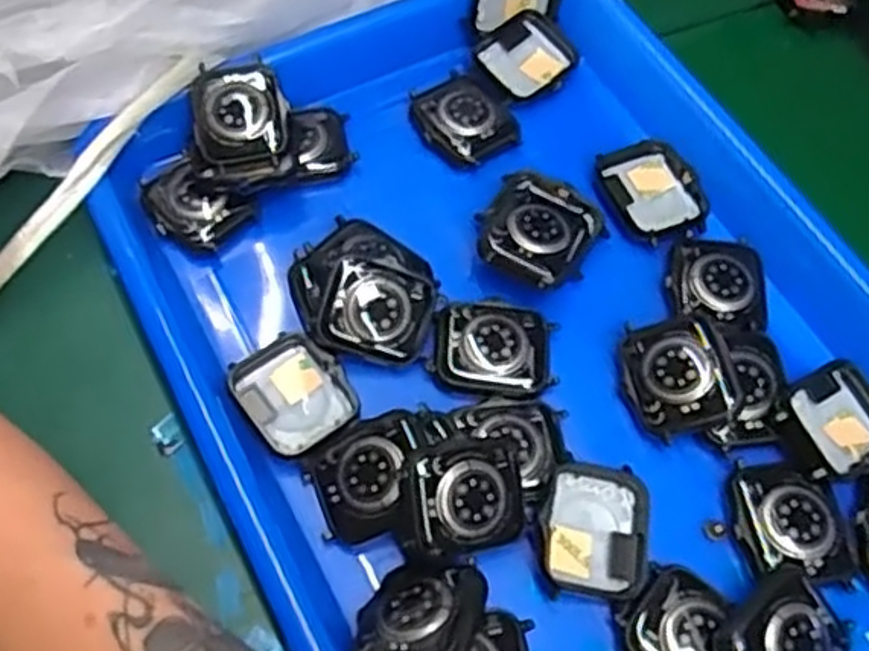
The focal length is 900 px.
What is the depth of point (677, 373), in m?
0.326
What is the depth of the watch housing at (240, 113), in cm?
36.8
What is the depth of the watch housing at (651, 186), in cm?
37.8
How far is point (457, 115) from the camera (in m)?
0.394
